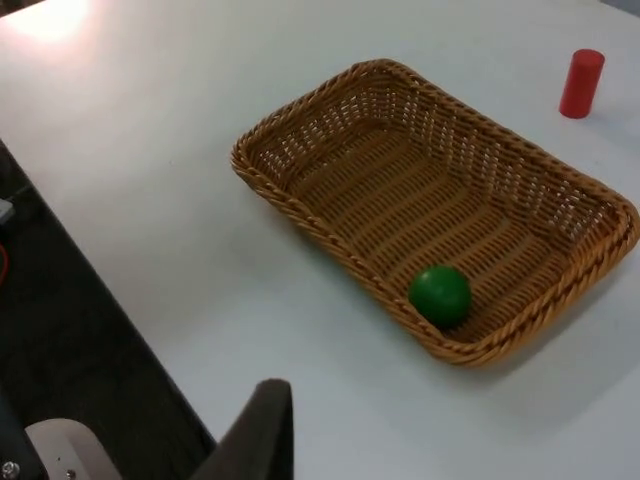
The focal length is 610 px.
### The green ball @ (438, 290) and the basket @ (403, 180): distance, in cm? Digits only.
15.5

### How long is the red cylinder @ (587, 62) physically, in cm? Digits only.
6.6

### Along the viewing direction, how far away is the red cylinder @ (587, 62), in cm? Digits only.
57.3

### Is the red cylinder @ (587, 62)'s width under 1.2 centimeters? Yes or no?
no

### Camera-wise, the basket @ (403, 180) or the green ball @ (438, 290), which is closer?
green ball

